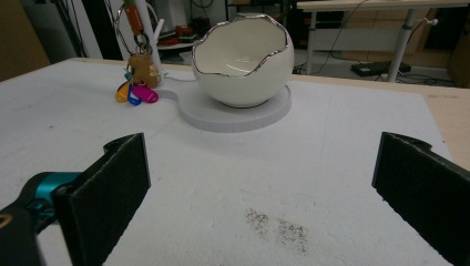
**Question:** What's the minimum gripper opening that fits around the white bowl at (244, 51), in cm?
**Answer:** 12.1 cm.

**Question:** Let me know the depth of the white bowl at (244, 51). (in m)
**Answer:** 0.357 m.

